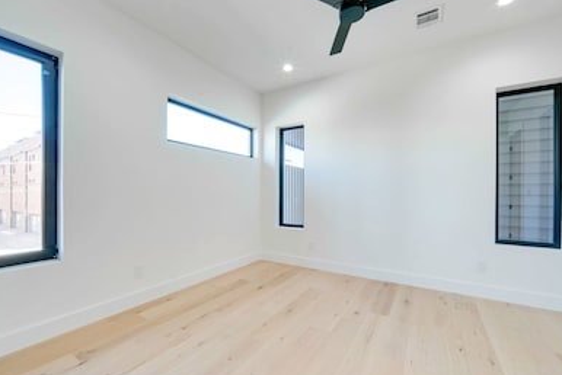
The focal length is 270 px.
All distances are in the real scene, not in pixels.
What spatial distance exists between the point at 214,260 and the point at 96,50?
2.58 m

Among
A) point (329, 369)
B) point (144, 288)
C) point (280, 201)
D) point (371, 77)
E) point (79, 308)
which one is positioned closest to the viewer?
point (329, 369)

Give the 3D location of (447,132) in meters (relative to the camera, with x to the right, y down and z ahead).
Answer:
(1.87, -0.60, 3.17)

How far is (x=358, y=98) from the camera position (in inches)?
146

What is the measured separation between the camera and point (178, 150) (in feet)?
10.2

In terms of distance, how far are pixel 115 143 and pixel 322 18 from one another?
2.26 meters

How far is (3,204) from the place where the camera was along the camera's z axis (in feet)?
6.45

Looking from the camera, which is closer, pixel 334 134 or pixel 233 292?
pixel 233 292

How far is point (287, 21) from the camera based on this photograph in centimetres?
271

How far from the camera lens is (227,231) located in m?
3.79

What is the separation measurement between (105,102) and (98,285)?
64.0 inches

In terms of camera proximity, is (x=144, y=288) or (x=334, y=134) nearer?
(x=144, y=288)

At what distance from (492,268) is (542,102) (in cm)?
178

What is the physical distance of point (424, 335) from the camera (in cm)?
220

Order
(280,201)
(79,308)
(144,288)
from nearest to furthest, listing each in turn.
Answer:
(79,308), (144,288), (280,201)

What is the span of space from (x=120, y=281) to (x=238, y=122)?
255 centimetres

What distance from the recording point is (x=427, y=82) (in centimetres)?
329

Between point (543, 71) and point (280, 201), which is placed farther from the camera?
point (280, 201)

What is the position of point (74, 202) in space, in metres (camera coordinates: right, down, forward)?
(-1.70, 0.13, 2.21)

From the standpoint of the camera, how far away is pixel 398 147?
345 cm

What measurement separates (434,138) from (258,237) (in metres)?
2.80

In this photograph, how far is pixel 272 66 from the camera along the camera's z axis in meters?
3.63

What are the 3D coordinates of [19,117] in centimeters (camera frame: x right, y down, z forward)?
(-199, -53, 204)
